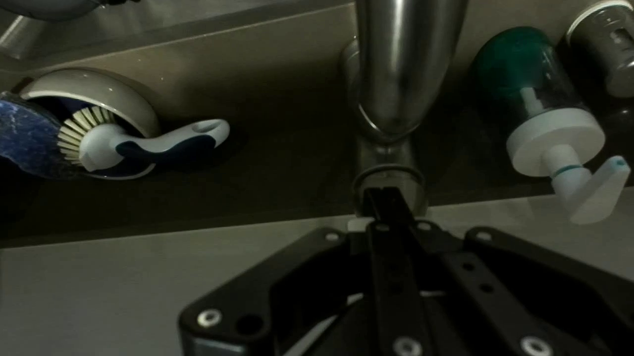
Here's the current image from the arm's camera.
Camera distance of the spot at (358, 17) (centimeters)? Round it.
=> about 12 centimeters
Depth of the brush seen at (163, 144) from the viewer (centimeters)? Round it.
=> about 35 centimeters
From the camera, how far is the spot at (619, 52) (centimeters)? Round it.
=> about 27 centimeters
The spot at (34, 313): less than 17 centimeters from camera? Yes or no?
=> no
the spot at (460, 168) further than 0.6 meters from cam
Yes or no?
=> no
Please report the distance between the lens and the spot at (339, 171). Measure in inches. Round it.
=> about 15 inches
